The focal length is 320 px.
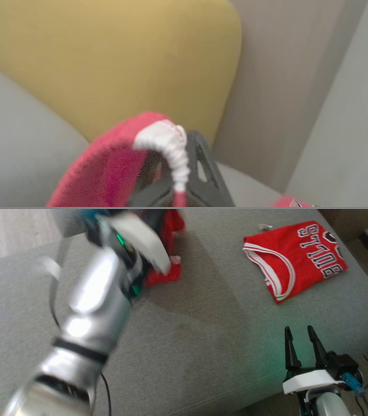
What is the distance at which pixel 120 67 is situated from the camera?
64.5 centimetres

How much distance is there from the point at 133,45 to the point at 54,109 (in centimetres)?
30.5

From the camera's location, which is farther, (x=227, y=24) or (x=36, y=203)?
(x=227, y=24)

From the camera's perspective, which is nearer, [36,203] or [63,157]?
[36,203]

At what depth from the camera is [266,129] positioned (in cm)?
82.0

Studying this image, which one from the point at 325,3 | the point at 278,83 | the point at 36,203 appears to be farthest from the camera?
the point at 278,83

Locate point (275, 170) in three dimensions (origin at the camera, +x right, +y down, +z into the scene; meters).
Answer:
(0.235, 0.172, 0.827)

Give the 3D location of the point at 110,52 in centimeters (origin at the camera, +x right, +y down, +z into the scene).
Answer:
(-15.0, -10.3, 65.6)

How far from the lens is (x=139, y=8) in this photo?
0.620m

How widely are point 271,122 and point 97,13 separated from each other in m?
0.484

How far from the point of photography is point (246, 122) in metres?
0.849

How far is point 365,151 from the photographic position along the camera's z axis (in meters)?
0.887

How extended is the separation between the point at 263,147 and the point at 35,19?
66.2 cm

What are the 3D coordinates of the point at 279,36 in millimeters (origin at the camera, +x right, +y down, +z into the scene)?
(223, -156, 767)

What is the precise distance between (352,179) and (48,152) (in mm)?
816

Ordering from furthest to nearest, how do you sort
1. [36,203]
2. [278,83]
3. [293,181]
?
[293,181], [278,83], [36,203]

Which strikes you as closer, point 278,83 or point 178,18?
point 178,18

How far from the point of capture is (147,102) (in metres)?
0.635

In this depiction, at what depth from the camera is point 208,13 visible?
2.175 feet

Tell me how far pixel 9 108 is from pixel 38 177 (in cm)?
21.2

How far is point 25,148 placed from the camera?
569mm

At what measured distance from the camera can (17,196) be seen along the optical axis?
51.0 cm

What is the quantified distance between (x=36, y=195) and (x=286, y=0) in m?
0.656
